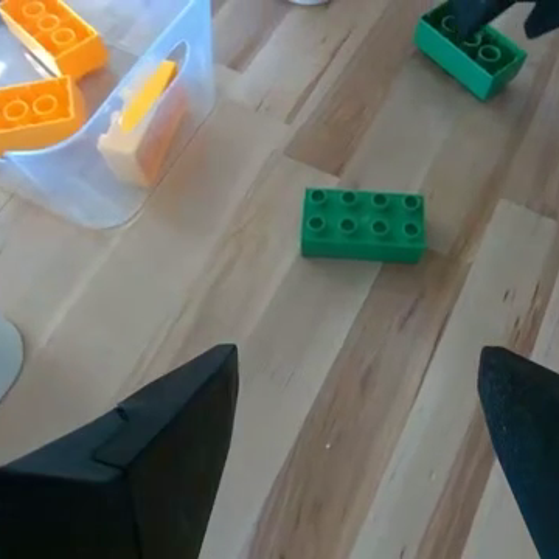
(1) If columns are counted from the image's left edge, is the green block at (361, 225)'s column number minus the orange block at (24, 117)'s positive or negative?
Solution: Positive
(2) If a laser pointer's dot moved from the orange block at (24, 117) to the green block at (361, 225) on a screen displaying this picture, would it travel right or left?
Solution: Right
